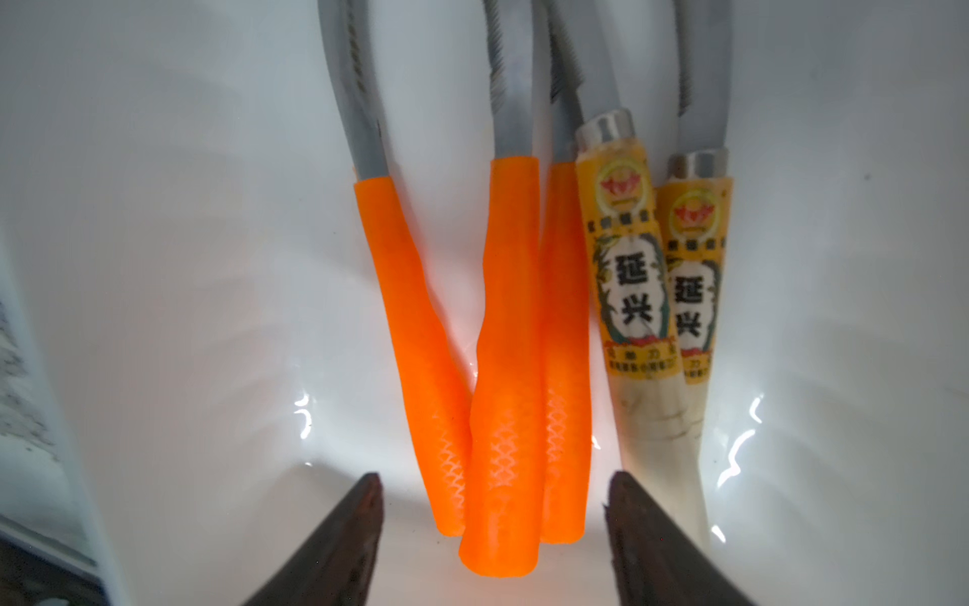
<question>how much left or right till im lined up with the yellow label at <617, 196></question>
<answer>right 3.8 centimeters</answer>
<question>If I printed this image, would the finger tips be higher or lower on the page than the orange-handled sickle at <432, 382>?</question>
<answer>lower</answer>
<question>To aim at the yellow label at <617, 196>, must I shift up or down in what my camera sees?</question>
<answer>up</answer>
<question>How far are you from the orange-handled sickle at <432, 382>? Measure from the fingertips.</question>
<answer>4.9 centimeters</answer>
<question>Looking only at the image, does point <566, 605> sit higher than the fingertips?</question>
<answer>no</answer>
